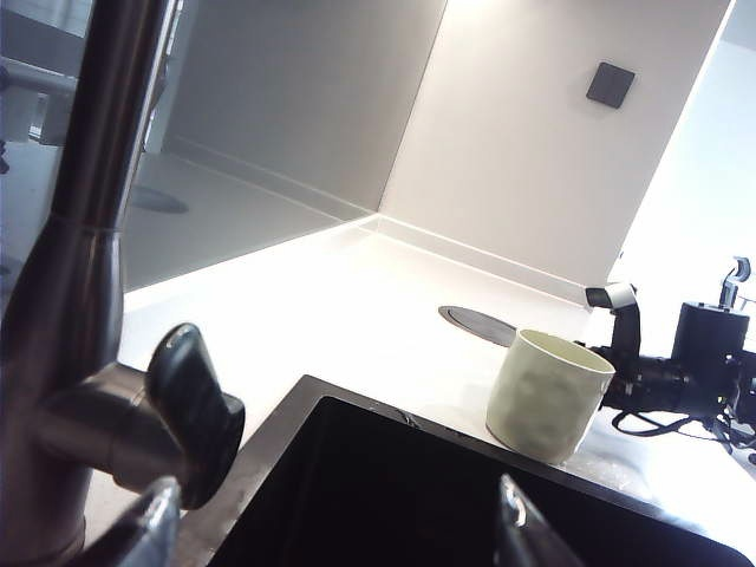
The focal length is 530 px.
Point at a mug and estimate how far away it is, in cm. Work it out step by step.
Pixel: (549, 396)
Endpoints: (496, 377), (593, 416)
Span in pixels = √((593 − 496)² + (416 − 377)²) = 105 px
True span ≈ 9.0 cm
Distance = focal length × true span / span in pixels = 530 × 9.0 / 105 = 45.4 cm
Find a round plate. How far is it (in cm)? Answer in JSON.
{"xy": [478, 325], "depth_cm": 84.0}
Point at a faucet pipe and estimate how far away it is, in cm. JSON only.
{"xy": [83, 236], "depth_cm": 18.6}
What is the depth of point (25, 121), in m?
0.265
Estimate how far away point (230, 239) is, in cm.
55.6
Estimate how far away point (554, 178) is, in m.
1.278
